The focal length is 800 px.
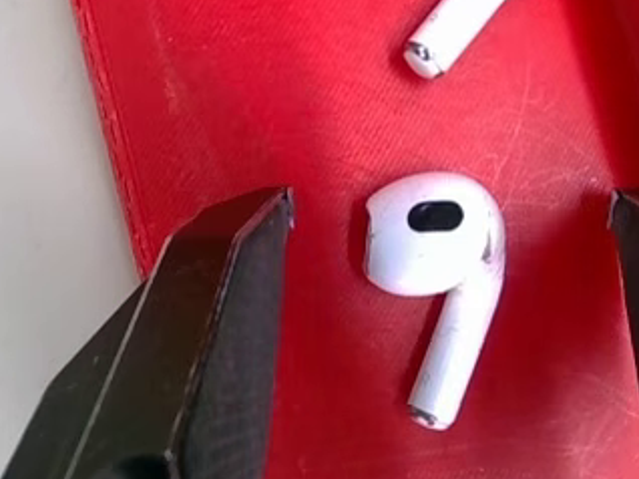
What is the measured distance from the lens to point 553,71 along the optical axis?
0.10m

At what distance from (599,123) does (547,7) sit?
0.02m

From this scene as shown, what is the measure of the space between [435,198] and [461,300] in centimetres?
1.3

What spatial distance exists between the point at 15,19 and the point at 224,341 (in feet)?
0.21

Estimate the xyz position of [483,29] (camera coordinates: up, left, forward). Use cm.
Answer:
(2.9, -2.2, 10.5)

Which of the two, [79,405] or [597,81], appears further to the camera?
[597,81]

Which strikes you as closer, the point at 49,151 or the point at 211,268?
the point at 211,268

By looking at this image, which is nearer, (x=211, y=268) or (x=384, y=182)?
(x=211, y=268)

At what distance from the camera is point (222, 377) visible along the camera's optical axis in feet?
0.23

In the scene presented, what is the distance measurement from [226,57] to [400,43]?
0.02 meters

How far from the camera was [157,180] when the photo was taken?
10.7 cm

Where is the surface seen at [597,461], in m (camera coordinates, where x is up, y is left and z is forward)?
(-0.029, -0.036, 0.103)

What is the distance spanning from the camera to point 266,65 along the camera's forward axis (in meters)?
0.11

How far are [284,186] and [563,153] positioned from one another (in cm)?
3.8

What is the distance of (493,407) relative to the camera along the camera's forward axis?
0.10 metres

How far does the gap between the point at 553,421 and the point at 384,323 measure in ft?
0.08

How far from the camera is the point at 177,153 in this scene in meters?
0.11

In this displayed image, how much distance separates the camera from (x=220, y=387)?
0.07m

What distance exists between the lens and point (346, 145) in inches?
4.13

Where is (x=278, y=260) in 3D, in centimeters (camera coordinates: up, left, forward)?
(-0.2, 0.5, 10.0)

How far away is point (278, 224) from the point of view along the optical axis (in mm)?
99
